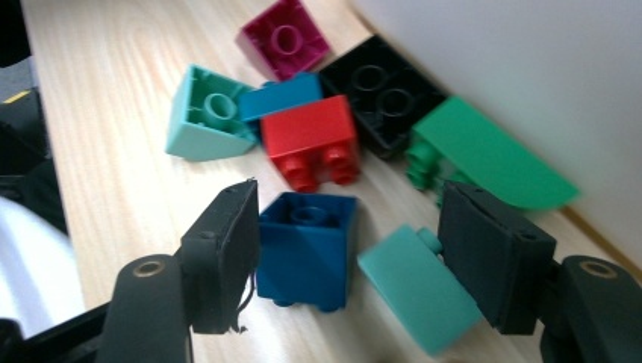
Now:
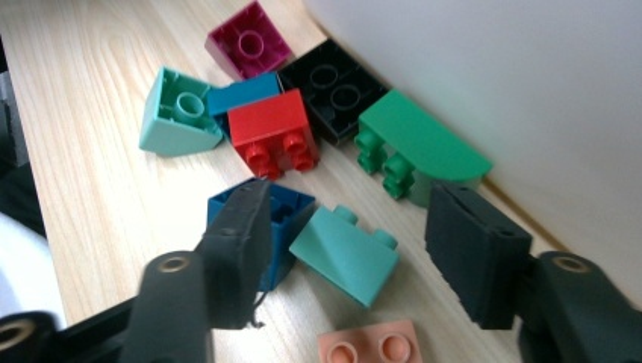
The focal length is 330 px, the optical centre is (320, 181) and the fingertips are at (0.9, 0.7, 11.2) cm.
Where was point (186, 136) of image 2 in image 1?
[216, 141]
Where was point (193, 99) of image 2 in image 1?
[223, 99]
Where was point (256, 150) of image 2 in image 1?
[295, 163]
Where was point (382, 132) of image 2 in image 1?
[440, 145]
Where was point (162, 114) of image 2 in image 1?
[191, 117]
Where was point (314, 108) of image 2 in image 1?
[358, 114]
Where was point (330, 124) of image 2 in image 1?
[378, 134]
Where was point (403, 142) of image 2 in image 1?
[465, 158]
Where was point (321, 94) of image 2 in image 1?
[366, 97]
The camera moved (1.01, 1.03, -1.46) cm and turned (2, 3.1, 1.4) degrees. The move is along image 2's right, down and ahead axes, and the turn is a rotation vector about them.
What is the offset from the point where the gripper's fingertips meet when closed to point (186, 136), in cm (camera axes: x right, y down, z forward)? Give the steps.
Match in image 1: (216, 141)
Lens distortion: small
Corrected for the turn = (216, 141) rotated by (-2, -3.1, -1.4) degrees = (196, 155)
Disparity in y = 155 - 136 = 19 px
Pixels from centre = 155 - 181 = -26 px
Depth = (focal length * move down - pixels from centre * move ahead) / disparity = (330 * 1.03 - (-26) * (-1.46)) / 19 = (339.9 - 37.96) / 19 = 301.94 / 19 = 15.9 cm
Right of the camera = (x - centre x) * depth / focal length = (186 - 320) * 15.9 / 330 = -6.5 cm
Down from the camera = (y - centre y) * depth / focal length = (136 - 181) * 15.9 / 330 = -2.2 cm
From the fingertips = (right, down, depth) - fingertips = (-6.5, -2.2, 15.9) - (0.9, 0.7, 11.2) = (-7.4, -2.9, 4.7) cm
Between the fingers? no
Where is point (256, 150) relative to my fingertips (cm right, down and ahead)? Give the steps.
Match in image 1: (295, 163)
Lens distortion: small
Corrected for the turn = (295, 163) rotated by (-2, -3.1, -1.4) degrees = (277, 175)
Disparity in y = 175 - 150 = 25 px
Pixels from centre = 175 - 181 = -6 px
Depth = (focal length * move down - pixels from centre * move ahead) / disparity = (330 * 1.03 - (-6) * (-1.46)) / 25 = (339.9 - 8.76) / 25 = 331.14 / 25 = 13.2 cm
Right of the camera = (x - centre x) * depth / focal length = (256 - 320) * 13.2 / 330 = -2.6 cm
Down from the camera = (y - centre y) * depth / focal length = (150 - 181) * 13.2 / 330 = -1.2 cm
From the fingertips = (right, down, depth) - fingertips = (-2.6, -1.2, 13.2) - (0.9, 0.7, 11.2) = (-3.5, -1.9, 2.0) cm
Between the fingers? no
